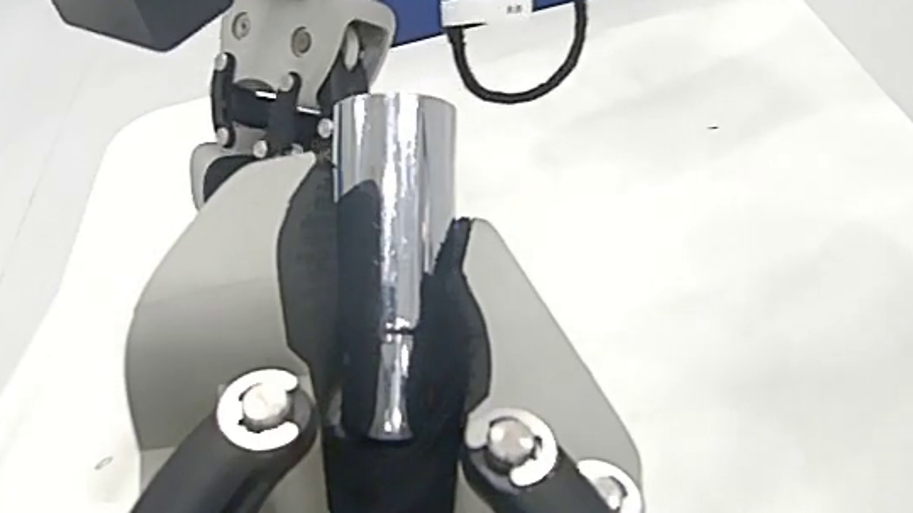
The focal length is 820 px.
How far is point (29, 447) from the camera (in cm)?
45.9
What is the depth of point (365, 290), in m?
0.12
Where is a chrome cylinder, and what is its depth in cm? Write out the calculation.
Pixel: (390, 144)
Edge pixels: (395, 92), (395, 439)
Size in the image = 439 - 92 = 347 px
Actual size ≈ 5.3 cm
Depth = focal length · actual size / size in the image = 820 · 5.3 / 347 = 12.5 cm
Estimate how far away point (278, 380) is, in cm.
9.3
